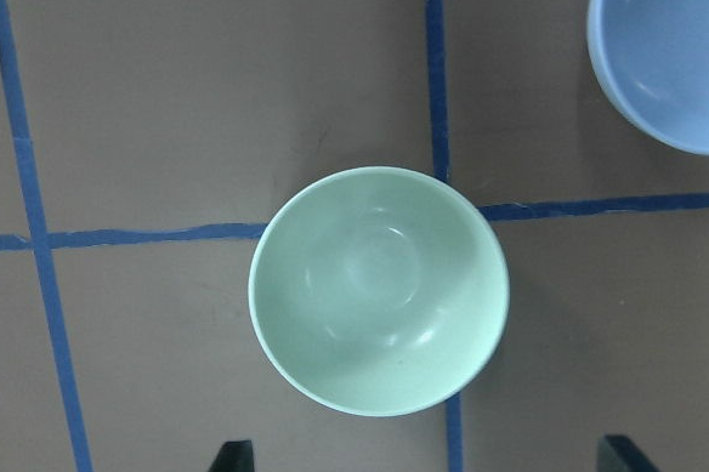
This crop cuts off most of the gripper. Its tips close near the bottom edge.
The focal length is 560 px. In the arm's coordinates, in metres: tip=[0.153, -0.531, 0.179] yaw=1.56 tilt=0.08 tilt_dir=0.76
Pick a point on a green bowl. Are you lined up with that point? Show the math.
Green bowl: pixel (379, 288)
Where the gripper would land: (383, 290)
Error right in the image ≈ -0.002 m
Error up in the image ≈ 0.002 m
Image right, in the arm's axes = (cos(yaw), sin(yaw)) = (cos(1.56), sin(1.56)) = (0.011, 1.000)
Image up, in the arm's axes = (-sin(yaw), cos(yaw)) = (-1.000, 0.011)
Move = error right × image right + error up × image up = -0.002 × (0.011, 1.000) + 0.002 × (-1.000, 0.011) = (-0.002, -0.002) m
New position = tip + move = (0.153, -0.531) + (-0.002, -0.002) = (0.151, -0.533) m
Distance to move = √((-0.002)² + (-0.002)²) = 0.003 m
Lined up (within 0.02 m)? 0.003 < 0.02, so yes
